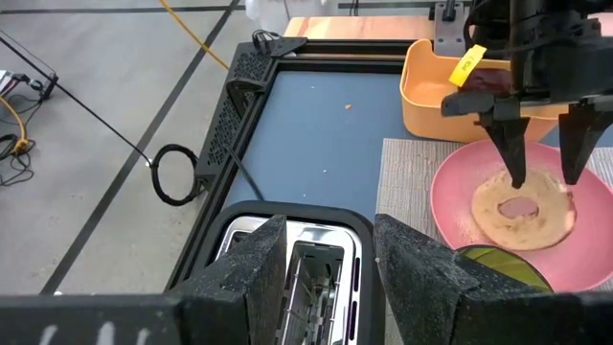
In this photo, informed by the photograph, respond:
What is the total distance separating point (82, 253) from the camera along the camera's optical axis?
143.0 centimetres

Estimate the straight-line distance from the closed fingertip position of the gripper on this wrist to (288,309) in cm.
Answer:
10.2

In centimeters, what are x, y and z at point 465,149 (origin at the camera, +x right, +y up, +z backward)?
(19.8, 3.2, -39.2)

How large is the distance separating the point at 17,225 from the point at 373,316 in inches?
81.65

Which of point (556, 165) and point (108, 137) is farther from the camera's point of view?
point (108, 137)

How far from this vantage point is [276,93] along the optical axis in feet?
1.83

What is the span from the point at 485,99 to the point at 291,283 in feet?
0.78

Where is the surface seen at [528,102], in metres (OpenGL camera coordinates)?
(0.200, 0.067, -0.280)

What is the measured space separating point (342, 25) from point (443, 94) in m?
0.28

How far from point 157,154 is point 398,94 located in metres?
1.08

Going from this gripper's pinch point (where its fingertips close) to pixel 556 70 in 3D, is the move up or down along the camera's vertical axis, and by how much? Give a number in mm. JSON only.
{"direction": "up", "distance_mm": 107}

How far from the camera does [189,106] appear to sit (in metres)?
1.87

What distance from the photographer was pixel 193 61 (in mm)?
2122

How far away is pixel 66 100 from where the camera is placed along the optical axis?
2107mm

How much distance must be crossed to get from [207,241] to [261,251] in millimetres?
159

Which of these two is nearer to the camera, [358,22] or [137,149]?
[358,22]

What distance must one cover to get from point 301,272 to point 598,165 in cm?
42.6

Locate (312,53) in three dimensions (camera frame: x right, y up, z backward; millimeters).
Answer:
(7, 239, -604)

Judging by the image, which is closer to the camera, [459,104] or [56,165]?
[459,104]

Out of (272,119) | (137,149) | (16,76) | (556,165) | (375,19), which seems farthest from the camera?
(16,76)

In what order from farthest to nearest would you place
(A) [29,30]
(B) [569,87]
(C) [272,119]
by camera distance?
(A) [29,30]
(C) [272,119]
(B) [569,87]

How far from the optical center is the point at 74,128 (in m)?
1.93

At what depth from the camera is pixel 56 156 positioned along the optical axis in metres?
1.81

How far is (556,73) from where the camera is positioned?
25.7 cm

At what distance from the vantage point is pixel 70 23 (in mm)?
2715

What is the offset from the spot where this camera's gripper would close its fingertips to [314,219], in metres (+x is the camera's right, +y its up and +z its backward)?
(-0.006, -0.012, -0.109)

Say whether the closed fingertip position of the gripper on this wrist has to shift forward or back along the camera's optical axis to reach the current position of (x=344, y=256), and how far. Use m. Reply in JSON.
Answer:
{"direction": "forward", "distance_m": 0.091}
